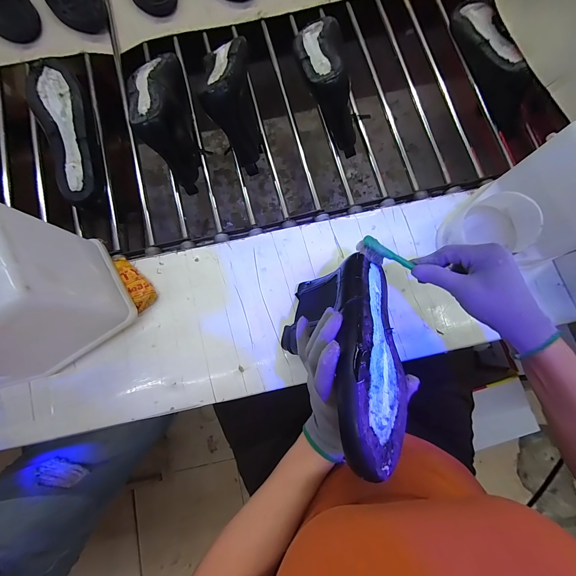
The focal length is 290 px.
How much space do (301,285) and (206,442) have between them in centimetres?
97.0

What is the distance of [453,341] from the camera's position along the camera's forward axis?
1.364 ft

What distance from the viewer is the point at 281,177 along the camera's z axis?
2.246ft

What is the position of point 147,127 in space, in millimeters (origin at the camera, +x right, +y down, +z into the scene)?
(-203, -232, 412)

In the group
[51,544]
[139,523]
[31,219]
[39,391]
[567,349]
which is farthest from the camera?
[139,523]

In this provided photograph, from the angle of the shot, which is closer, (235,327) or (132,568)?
(235,327)

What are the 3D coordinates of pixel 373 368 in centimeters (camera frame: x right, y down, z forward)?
(7.2, 6.8, 24.1)

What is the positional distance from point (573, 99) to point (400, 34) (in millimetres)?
326

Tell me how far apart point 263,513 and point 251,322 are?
0.224 m

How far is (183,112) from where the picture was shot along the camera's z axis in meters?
0.494

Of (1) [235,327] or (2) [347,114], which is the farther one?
(2) [347,114]

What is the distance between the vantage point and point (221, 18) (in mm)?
564

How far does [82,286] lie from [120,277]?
3.04 inches

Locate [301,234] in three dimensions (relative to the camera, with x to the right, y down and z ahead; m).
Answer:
(0.020, -0.084, 0.446)

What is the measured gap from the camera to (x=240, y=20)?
56.1 centimetres

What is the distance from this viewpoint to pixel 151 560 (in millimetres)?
1050

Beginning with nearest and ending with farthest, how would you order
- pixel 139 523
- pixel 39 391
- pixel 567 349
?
pixel 567 349 < pixel 39 391 < pixel 139 523

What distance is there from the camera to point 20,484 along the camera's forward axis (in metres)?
0.483

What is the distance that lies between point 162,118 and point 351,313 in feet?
1.332

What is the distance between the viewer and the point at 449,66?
0.542 m

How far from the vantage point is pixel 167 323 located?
1.391ft

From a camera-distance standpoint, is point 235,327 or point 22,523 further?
point 22,523

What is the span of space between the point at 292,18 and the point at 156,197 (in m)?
0.476
